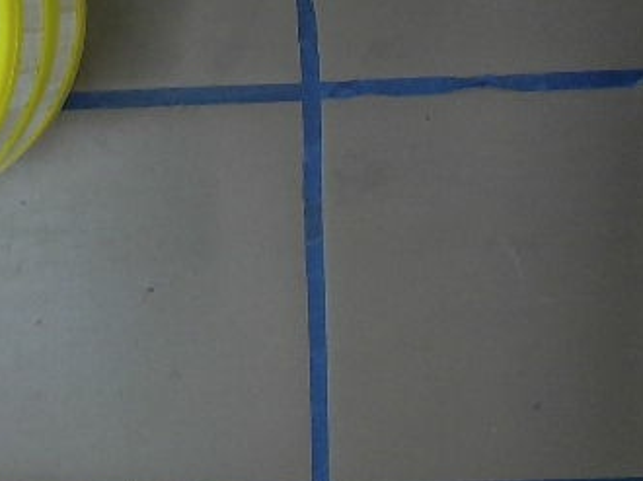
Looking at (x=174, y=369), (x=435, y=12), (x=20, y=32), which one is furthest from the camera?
(x=174, y=369)

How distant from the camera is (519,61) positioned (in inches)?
18.97

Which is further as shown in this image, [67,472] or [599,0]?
[67,472]

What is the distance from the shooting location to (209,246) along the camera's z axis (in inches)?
19.87

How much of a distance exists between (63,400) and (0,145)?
19.9 centimetres

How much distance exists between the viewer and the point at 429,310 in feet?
1.70

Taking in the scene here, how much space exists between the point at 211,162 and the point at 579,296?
8.61 inches

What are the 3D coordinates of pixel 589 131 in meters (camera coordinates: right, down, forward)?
(0.144, -0.059, 0.493)

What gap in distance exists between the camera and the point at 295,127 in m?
0.49

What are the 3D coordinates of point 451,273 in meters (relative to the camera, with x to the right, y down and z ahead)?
(0.072, 0.018, 0.512)

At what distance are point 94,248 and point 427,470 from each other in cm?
23.2

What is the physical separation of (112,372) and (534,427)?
0.806 ft

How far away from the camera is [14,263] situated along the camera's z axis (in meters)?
0.51

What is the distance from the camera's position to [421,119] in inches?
19.25

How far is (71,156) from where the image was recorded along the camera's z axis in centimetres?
49.0

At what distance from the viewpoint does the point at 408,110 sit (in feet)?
1.60

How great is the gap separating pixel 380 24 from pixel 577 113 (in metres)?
0.12

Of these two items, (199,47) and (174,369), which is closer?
(199,47)

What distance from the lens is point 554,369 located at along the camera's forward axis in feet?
1.73

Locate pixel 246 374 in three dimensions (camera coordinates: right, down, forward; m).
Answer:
(-0.043, 0.077, 0.525)

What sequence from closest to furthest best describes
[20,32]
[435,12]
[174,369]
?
[20,32] → [435,12] → [174,369]

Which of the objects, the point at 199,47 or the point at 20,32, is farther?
the point at 199,47

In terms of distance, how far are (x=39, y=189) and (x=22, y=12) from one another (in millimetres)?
156
